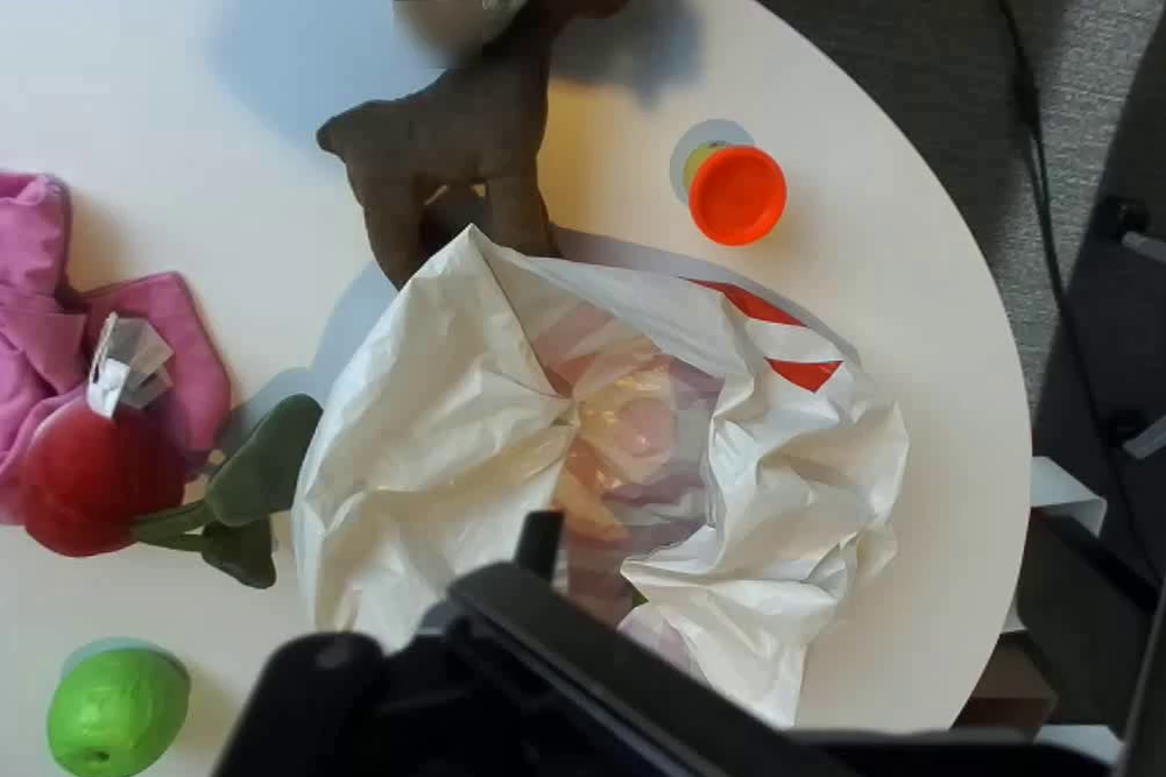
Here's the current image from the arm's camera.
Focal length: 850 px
1. If the camera were pointing due north, would the brown moose be east or west of the red radish? Format: JSON
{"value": "east"}
2. Tallying items from right to left across the image, does the brown moose get tallied before the red-orange lid? Format: JSON
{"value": "no"}
3. If a sheet slid horizontally across the camera's lens and covered the red radish before the red-orange lid, which side did it come in from, right or left? Format: JSON
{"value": "left"}
4. Which half of the photo could you skip when looking for the green fruit at (121, 713), left or right? Format: JSON
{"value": "right"}
5. Ignoring the half of the frame that the green fruit at (121, 713) is in, which half remains to look at, left or right? Format: JSON
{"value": "right"}
